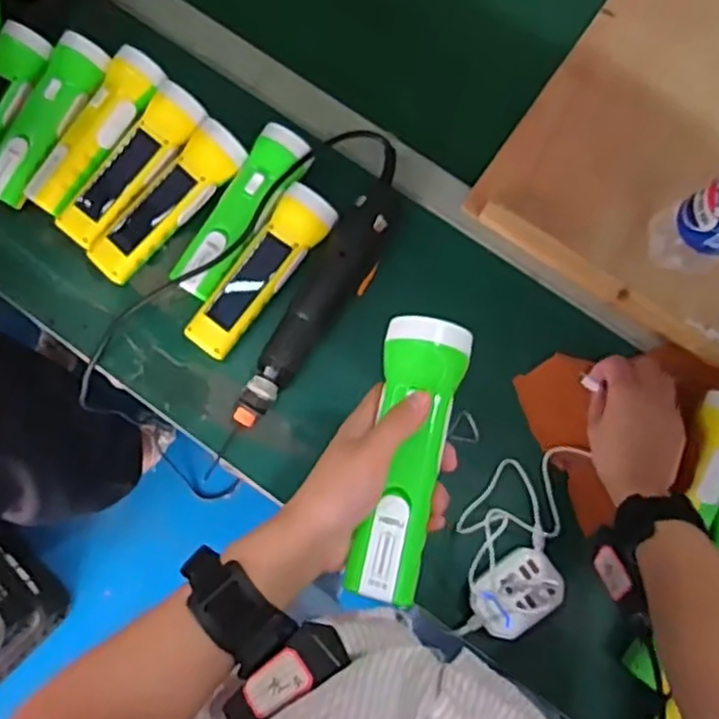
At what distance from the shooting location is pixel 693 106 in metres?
0.707

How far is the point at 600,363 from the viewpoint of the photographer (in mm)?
633

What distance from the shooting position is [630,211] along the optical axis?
0.669 m

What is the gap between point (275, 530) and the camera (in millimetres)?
407

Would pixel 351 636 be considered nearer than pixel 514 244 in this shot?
Yes

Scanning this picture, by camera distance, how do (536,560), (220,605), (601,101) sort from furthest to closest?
(601,101), (536,560), (220,605)

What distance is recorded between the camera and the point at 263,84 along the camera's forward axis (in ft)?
2.214

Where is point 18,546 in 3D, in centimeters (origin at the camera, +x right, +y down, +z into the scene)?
(-63.7, 34.4, 128.2)

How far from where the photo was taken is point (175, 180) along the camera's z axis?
2.068 feet

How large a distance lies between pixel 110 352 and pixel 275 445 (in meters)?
0.175

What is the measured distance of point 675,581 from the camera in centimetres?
45.8

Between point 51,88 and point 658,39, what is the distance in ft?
1.922

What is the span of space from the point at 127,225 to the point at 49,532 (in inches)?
37.64

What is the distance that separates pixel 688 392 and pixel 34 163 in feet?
2.042

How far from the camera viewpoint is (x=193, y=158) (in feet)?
2.067

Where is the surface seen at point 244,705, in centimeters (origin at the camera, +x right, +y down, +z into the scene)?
(-6.6, 18.9, 39.6)

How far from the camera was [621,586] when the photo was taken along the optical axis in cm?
54.2

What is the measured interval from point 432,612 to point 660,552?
0.220 meters

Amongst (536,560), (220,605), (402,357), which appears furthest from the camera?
(536,560)

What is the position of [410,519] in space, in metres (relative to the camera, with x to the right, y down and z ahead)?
(0.027, 0.092, 0.422)

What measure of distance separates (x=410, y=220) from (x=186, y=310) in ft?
0.728

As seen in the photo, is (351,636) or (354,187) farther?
(354,187)

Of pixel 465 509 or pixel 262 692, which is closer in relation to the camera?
pixel 262 692
